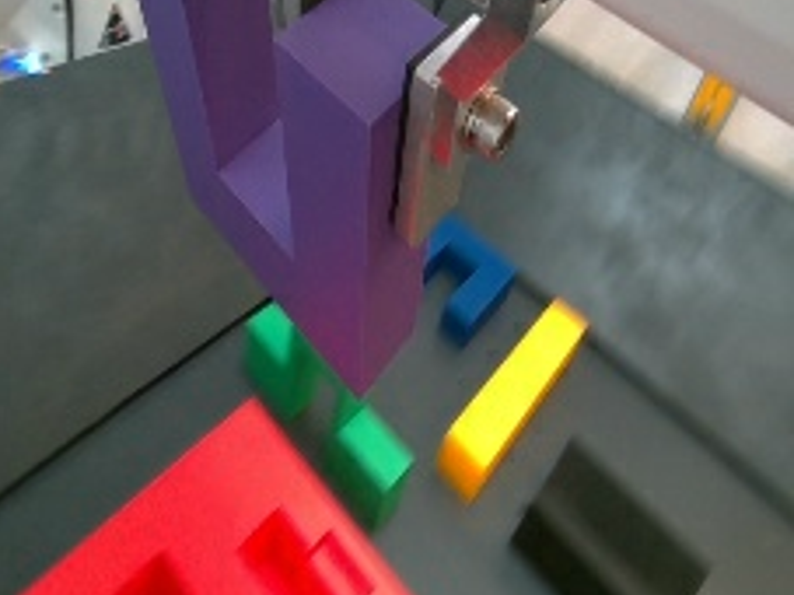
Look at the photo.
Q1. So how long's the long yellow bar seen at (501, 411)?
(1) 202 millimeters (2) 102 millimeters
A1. (1) 202 millimeters

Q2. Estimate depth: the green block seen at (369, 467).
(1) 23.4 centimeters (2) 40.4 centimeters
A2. (2) 40.4 centimeters

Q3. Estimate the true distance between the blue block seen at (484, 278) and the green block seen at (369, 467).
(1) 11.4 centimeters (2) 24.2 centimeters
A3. (2) 24.2 centimeters

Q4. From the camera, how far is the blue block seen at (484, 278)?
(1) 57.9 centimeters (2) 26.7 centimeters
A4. (1) 57.9 centimeters

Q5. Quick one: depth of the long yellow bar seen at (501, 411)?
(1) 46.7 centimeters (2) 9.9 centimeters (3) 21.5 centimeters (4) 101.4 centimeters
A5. (1) 46.7 centimeters

